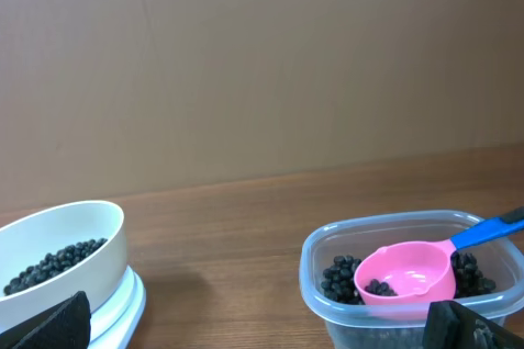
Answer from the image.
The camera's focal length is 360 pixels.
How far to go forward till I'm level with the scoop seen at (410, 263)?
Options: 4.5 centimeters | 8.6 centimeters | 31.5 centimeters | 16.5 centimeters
16.5 centimeters
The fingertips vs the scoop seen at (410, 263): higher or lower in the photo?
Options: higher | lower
lower
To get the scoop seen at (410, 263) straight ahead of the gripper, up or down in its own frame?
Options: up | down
down
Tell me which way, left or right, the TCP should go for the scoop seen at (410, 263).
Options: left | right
right
